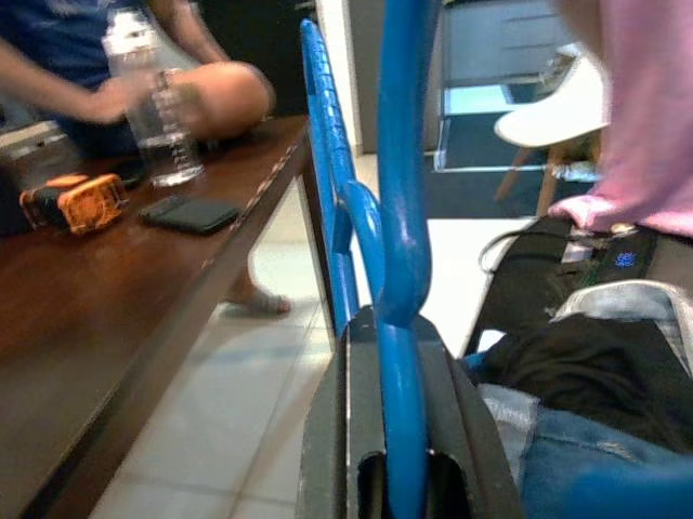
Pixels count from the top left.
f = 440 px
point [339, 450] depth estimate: 6.7 cm.
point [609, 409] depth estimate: 21.2 cm.
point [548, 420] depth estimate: 20.7 cm.
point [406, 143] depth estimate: 6.6 cm.
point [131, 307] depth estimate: 39.4 cm.
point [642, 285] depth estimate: 27.1 cm.
